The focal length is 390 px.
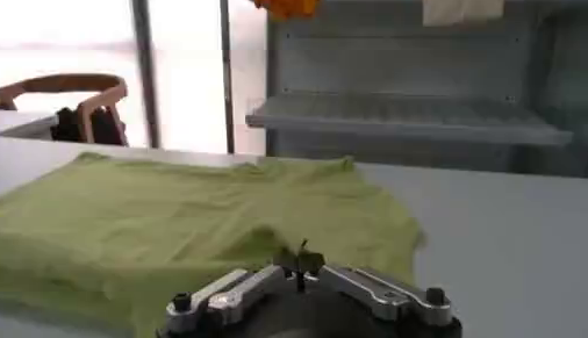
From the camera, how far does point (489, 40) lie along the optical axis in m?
1.318

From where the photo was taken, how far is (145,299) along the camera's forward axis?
0.861 feet

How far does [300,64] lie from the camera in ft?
4.826

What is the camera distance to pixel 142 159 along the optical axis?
2.002 ft

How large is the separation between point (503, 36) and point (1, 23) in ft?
7.726

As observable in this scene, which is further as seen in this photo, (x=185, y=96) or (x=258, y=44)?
(x=185, y=96)

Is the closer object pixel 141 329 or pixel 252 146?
pixel 141 329

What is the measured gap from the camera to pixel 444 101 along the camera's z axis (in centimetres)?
135.0

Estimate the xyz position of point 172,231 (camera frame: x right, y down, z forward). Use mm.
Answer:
(-130, 67, 408)

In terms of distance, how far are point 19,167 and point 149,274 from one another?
46.4cm

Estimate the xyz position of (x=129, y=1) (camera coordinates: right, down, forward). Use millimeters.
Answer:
(-758, -769, 1764)

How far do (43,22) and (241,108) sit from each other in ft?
3.719

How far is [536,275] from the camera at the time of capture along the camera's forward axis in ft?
1.128

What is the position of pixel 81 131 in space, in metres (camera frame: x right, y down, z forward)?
(-0.818, -0.143, 1.463)

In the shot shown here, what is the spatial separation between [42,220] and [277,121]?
0.796 metres

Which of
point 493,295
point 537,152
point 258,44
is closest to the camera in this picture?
point 493,295

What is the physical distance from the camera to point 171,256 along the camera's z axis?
1.196 ft

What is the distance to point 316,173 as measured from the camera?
1.841 feet

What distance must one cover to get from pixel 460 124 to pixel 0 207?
106.3 cm

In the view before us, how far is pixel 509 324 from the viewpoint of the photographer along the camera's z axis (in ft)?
0.941

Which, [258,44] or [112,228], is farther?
[258,44]

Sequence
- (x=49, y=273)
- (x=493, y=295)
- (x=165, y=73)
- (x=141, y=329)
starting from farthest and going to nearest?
(x=165, y=73)
(x=493, y=295)
(x=49, y=273)
(x=141, y=329)

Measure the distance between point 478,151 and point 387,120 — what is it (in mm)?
497
